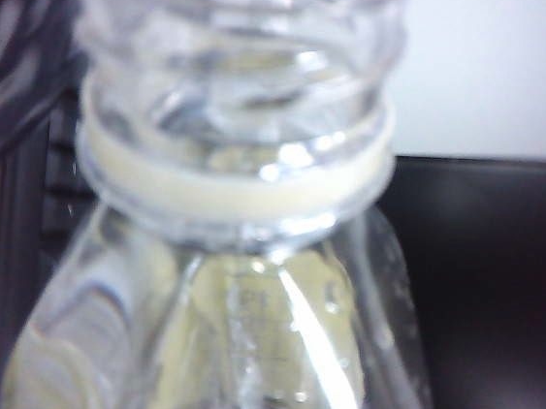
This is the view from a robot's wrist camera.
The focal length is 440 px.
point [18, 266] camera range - 19.0 cm
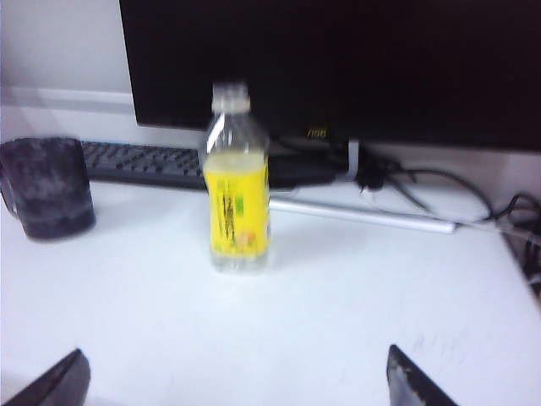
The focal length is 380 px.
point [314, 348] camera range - 27.2 cm
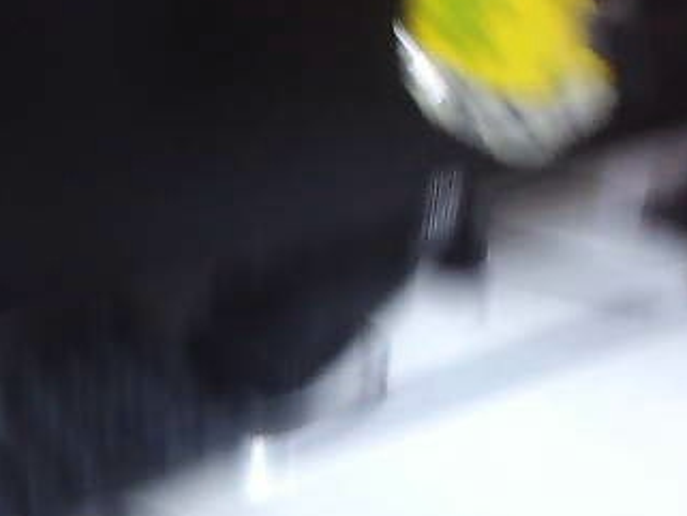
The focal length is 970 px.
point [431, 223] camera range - 49.9 cm
